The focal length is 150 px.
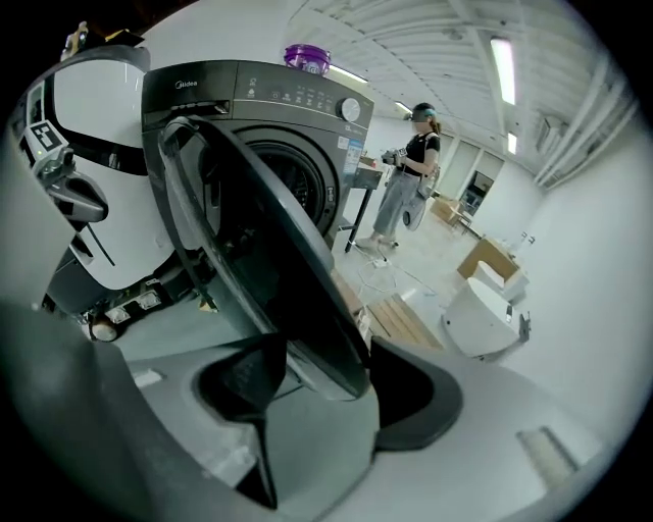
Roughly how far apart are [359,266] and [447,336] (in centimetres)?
104.8

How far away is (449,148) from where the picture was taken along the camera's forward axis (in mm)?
3473

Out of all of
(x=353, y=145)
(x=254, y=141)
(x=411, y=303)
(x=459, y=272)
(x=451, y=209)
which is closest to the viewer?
(x=254, y=141)

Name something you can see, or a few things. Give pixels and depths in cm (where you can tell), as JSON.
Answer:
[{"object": "white machine", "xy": [103, 154]}, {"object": "door", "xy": [256, 236]}, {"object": "wooden pallet", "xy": [403, 321], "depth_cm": 99.5}, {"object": "washer", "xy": [277, 113]}]

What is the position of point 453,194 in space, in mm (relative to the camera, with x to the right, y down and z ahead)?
(4020, -2117, 3858)

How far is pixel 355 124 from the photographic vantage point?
352 millimetres

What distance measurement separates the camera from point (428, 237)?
96.74 inches

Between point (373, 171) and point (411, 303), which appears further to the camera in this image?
point (411, 303)

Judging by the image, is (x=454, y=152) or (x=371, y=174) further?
(x=454, y=152)

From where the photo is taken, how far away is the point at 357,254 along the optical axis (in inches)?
63.85

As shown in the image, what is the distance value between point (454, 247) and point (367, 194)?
255.6 cm

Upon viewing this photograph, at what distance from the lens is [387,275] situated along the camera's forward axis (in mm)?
1470

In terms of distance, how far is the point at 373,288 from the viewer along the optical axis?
131.3cm

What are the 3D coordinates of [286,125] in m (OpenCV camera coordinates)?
(-0.094, -0.308, 0.278)

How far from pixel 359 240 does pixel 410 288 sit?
2.615 ft

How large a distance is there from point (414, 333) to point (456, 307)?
512mm

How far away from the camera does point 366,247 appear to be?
175.5 cm

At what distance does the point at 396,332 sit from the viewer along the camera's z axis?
882 millimetres
